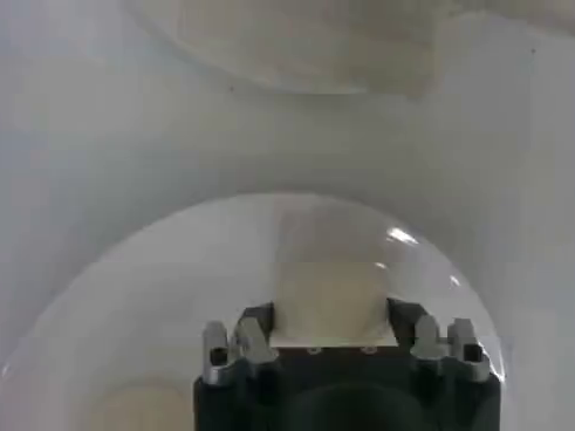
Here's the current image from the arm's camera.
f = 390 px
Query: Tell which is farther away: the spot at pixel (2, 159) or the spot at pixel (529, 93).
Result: spot at pixel (529, 93)
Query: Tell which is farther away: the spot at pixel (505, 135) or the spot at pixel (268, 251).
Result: spot at pixel (505, 135)
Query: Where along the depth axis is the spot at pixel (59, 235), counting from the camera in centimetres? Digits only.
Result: 21.9
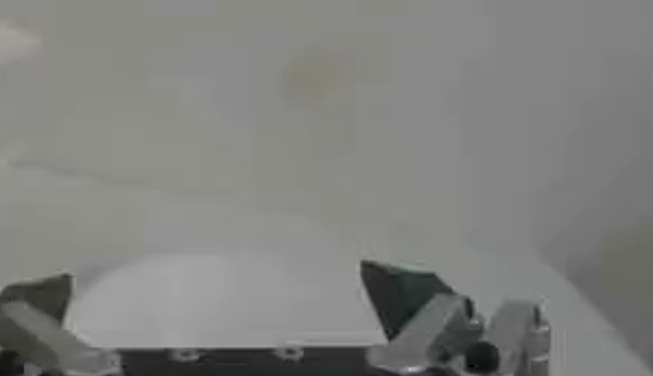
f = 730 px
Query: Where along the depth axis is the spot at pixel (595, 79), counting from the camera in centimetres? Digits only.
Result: 72.3
